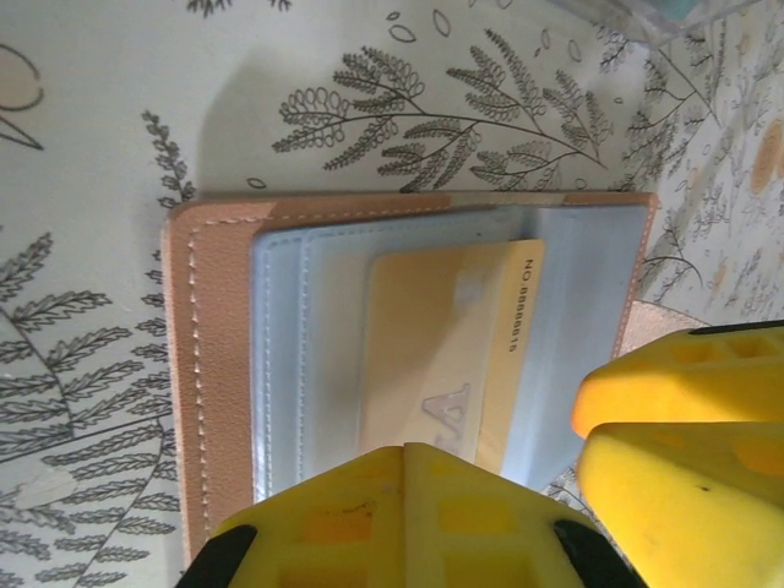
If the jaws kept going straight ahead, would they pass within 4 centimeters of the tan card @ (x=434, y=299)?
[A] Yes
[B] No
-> A
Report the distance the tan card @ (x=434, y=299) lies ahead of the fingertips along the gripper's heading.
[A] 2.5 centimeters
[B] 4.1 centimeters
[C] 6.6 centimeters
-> A
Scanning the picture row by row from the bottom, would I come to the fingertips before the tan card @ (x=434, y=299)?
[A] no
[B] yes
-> B
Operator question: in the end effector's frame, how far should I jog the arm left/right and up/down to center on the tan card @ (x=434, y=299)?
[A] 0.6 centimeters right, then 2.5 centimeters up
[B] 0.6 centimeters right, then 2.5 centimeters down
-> A
